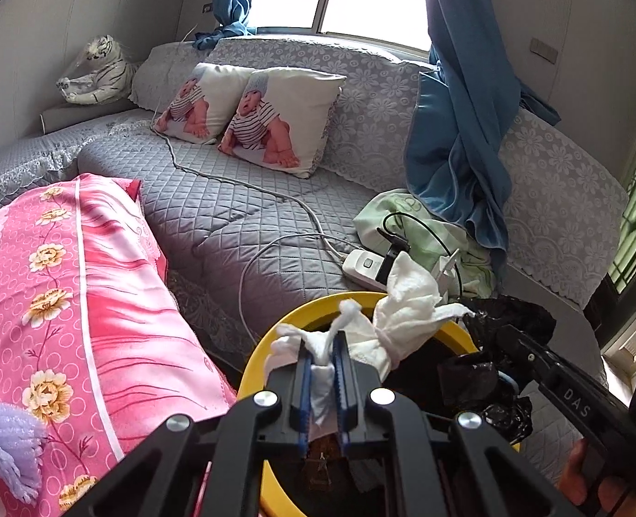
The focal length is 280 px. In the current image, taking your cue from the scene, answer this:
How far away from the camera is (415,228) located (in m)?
0.523

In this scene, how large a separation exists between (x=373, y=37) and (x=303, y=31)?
41.4 centimetres

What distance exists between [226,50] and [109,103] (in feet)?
3.130

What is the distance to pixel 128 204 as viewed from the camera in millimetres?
382

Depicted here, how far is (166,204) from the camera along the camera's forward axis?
0.550m

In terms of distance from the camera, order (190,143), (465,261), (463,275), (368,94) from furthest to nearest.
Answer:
(190,143) → (368,94) → (465,261) → (463,275)

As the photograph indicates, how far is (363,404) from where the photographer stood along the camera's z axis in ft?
0.253

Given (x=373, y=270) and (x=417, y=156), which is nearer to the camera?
(x=373, y=270)

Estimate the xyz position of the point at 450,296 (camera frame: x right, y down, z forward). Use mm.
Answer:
(243, 67, 476)

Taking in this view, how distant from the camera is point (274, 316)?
17.43 inches

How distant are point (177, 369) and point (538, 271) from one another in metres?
0.935

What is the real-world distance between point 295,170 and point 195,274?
0.465 metres

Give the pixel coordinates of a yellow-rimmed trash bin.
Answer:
[272, 343]

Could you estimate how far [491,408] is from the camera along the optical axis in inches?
5.40

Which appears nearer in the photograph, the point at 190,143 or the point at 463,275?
the point at 463,275

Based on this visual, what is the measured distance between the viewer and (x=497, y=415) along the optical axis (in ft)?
0.430

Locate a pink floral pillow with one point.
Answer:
(69,306)

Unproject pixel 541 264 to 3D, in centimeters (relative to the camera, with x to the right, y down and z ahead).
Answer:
(68.7, 0.8, 67.0)

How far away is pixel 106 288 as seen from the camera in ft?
0.689
